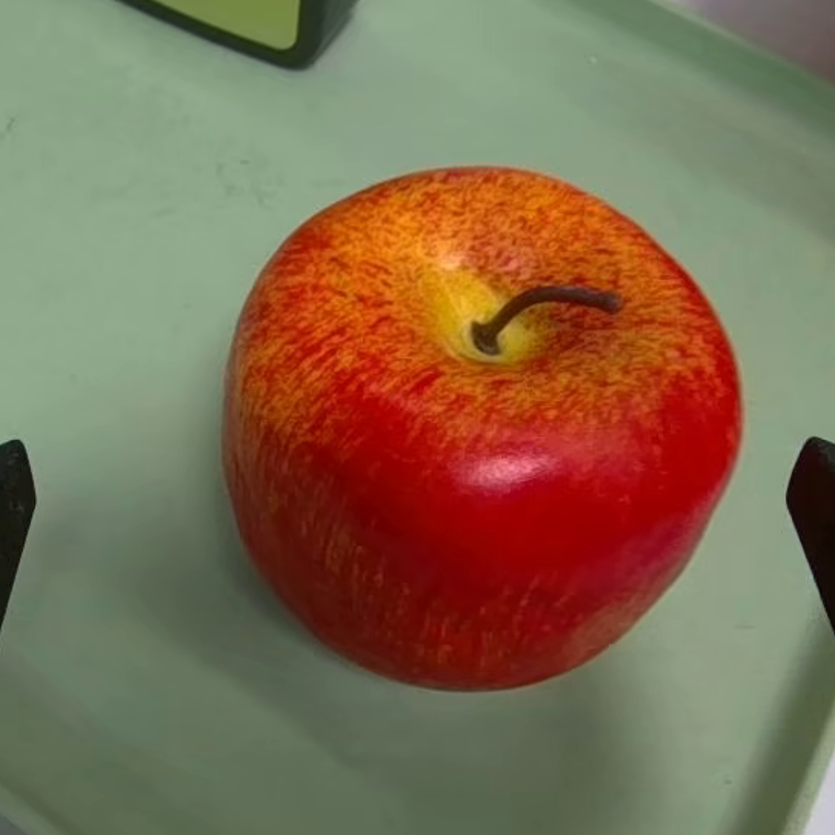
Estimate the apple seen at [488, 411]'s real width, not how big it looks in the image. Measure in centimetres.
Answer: 7.7 cm
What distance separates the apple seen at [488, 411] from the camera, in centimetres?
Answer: 12.6 cm
